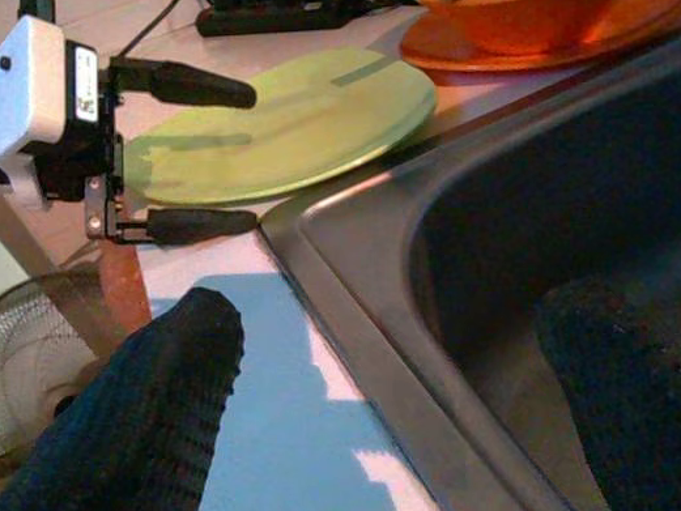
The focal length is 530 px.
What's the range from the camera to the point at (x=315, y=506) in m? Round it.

around 0.16 metres

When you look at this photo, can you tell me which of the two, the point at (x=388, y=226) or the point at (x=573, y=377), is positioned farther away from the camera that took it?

the point at (x=388, y=226)

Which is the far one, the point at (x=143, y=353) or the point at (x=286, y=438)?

the point at (x=286, y=438)

